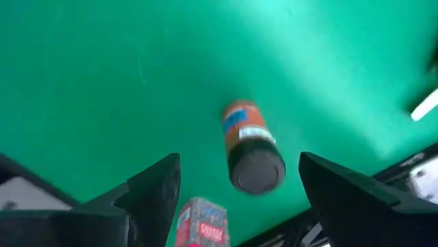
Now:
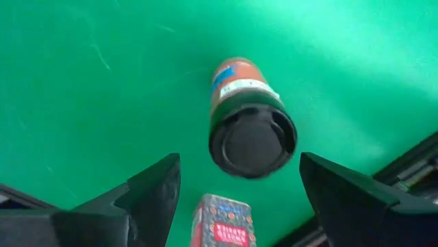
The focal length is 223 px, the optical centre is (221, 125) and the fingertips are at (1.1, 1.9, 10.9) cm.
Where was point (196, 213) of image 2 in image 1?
[183, 211]
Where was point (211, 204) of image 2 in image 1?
[197, 206]
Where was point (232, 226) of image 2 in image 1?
[212, 226]
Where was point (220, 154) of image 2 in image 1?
[236, 180]
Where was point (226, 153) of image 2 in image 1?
[240, 179]
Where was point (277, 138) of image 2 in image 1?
[274, 173]
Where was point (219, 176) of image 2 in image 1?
[209, 183]
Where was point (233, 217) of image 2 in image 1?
[213, 218]
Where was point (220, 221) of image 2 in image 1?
[203, 220]
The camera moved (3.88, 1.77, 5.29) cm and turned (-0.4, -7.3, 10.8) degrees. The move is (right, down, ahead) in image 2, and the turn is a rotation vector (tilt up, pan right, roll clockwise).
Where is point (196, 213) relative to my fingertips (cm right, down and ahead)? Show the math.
Same point in image 1: (183, 211)
Lens distortion: small
Corrected for the turn = (183, 211) rotated by (0.4, 7.3, -10.8) degrees = (228, 211)
Parallax in x = 228 - 196 = 32 px
Pixels from centre = 228 - 221 = 7 px
Depth = (focal length * move right - pixels from centre * move ahead) / parallax = (223 * 3.88 - 7 * 5.29) / 32 = (865.24 - 37.03) / 32 = 828.21 / 32 = 25.9 cm
Right of the camera = (x - centre x) * depth / focal length = (196 - 221) * 25.9 / 223 = -2.9 cm
Down from the camera = (y - centre y) * depth / focal length = (213 - 125) * 25.9 / 223 = 10.2 cm
Offset = (right, down, depth) - fingertips = (-2.9, 10.2, 25.9) - (1.1, 1.9, 10.9) = (-4.0, 8.3, 15.0) cm
Between the fingers? no
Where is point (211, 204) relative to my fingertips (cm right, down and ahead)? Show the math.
Same point in image 1: (197, 206)
Lens distortion: small
Corrected for the turn = (197, 206) rotated by (0.4, 7.3, -10.8) degrees = (241, 205)
Parallax in x = 241 - 211 = 30 px
Pixels from centre = 241 - 221 = 20 px
Depth = (focal length * move right - pixels from centre * move ahead) / parallax = (223 * 3.88 - 20 * 5.29) / 30 = (865.24 - 105.8) / 30 = 759.44 / 30 = 25.3 cm
Right of the camera = (x - centre x) * depth / focal length = (211 - 221) * 25.3 / 223 = -1.1 cm
Down from the camera = (y - centre y) * depth / focal length = (204 - 125) * 25.3 / 223 = 9.0 cm
Offset = (right, down, depth) - fingertips = (-1.1, 9.0, 25.3) - (1.1, 1.9, 10.9) = (-2.2, 7.1, 14.4) cm
Between the fingers? no
